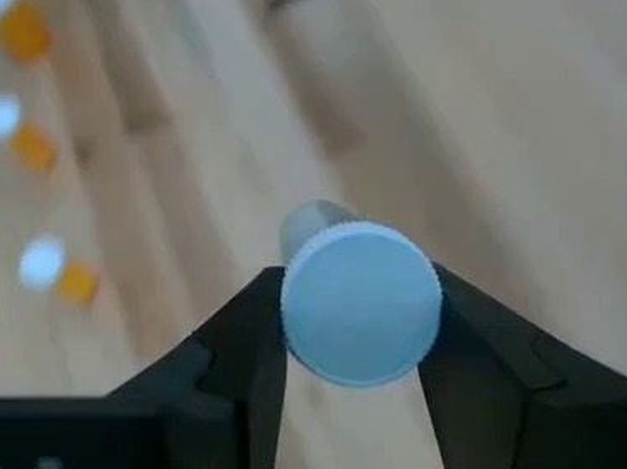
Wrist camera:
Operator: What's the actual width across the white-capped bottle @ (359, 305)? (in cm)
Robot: about 2.6 cm
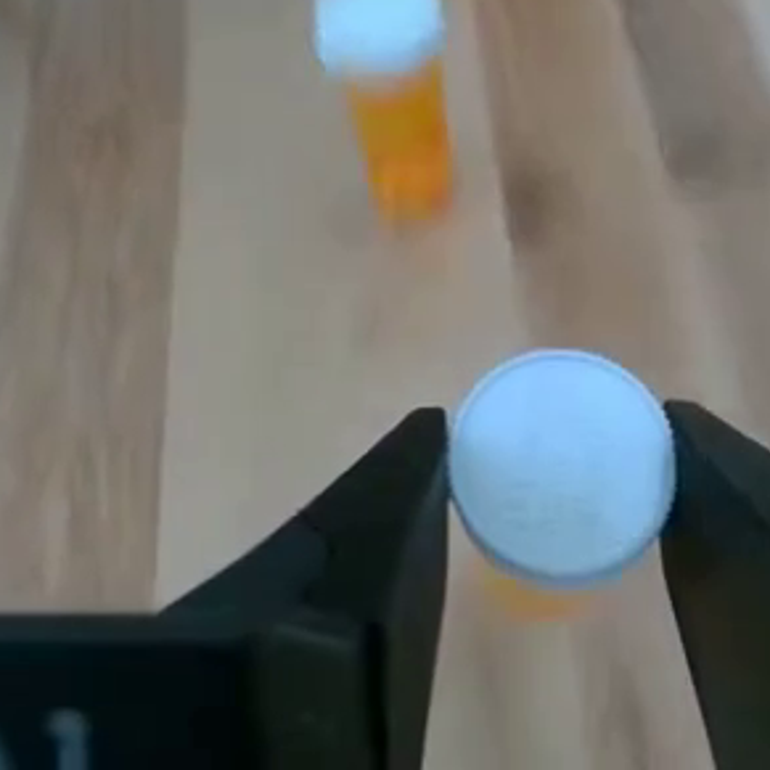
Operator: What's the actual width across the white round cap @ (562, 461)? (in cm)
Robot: about 2.6 cm
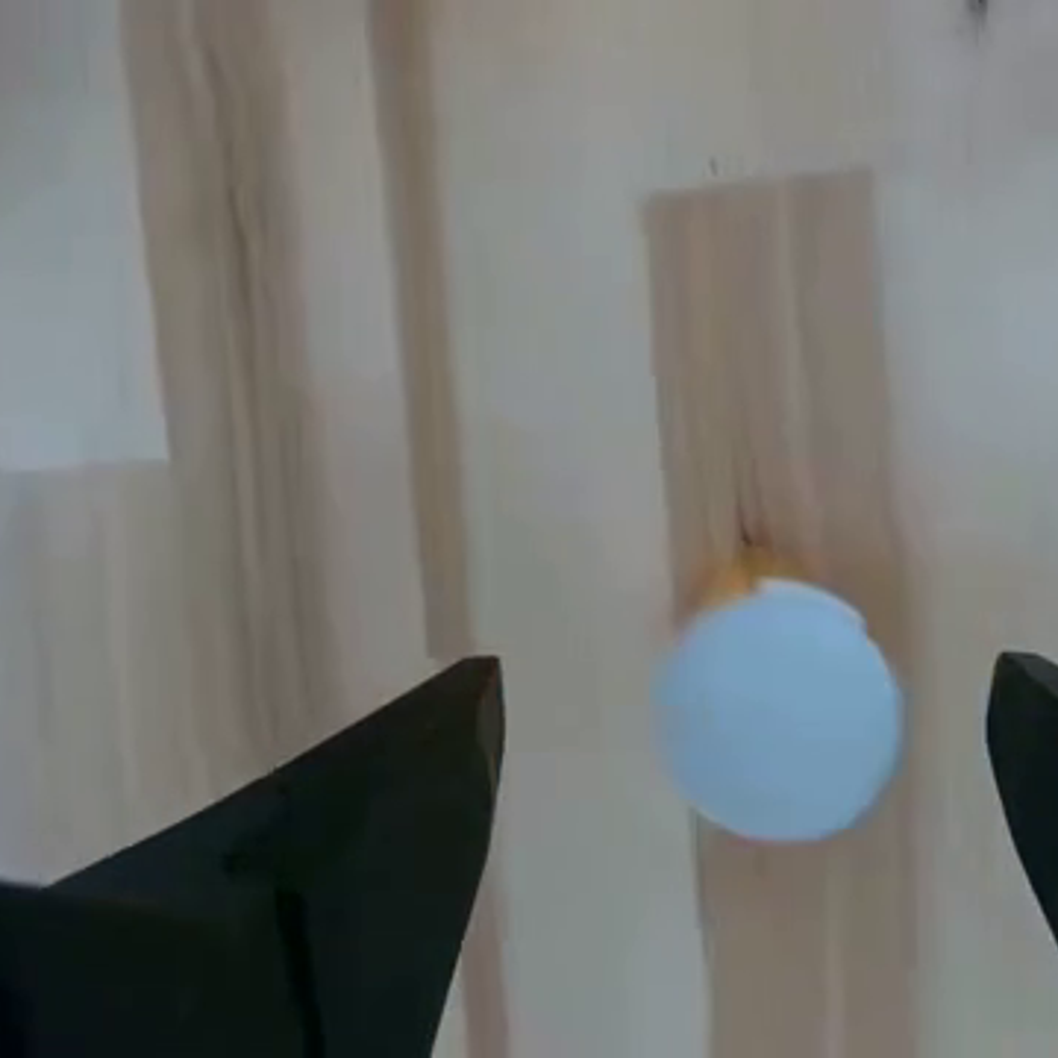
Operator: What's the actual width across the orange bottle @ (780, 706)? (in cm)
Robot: about 2.6 cm
